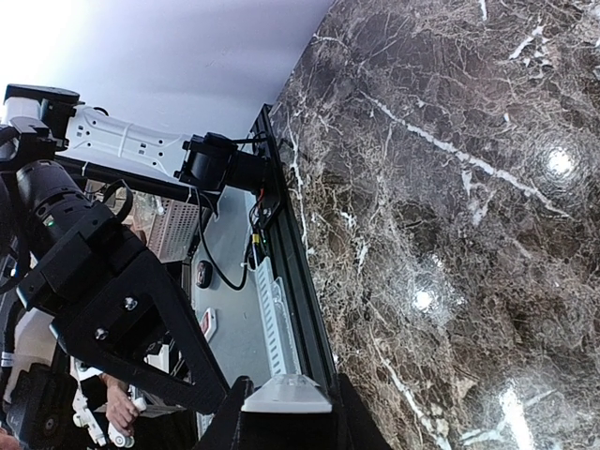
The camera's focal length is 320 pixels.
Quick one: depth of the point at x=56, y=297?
The depth is 4.7 inches.

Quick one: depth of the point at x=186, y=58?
The depth is 21.8 inches.

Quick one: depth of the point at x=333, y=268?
The depth is 13.1 inches.

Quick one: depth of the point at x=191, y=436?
The depth is 32.2 inches.

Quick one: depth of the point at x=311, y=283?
The depth is 14.3 inches.

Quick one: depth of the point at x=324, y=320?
The depth is 12.8 inches.

